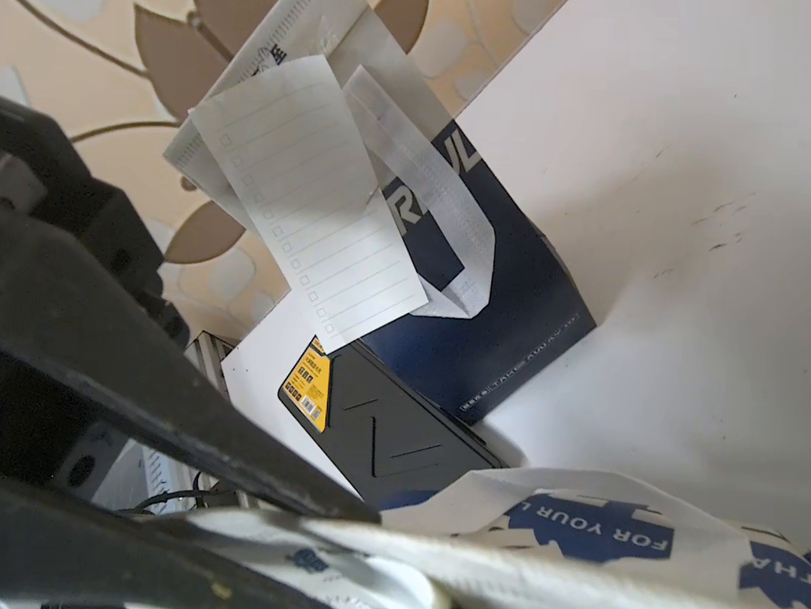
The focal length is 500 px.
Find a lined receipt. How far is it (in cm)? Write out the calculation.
Position in the image: (276, 129)
Edge pixels: (257, 231), (374, 172)
Size in pixels = √((374 − 257)² + (231 − 172)²) = 131 px
Real size ≈ 6.7 cm
Distance = focal length × real size ÷ size in pixels = 500 × 6.7 ÷ 131 = 25.6 cm
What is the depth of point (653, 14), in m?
0.452
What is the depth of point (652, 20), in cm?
45.0
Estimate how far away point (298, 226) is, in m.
0.265
